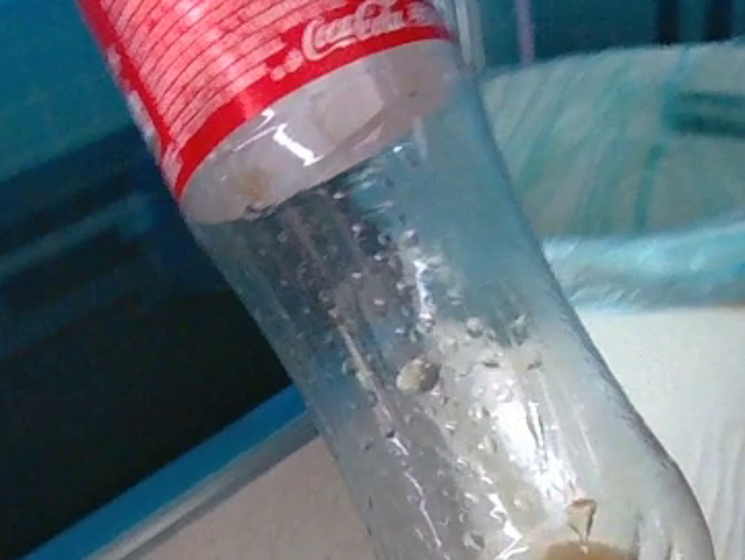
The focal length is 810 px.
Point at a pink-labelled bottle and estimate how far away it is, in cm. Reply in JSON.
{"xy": [302, 102], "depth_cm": 13.6}
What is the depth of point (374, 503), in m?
0.156
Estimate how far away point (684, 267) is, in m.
0.316
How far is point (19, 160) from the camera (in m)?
0.602
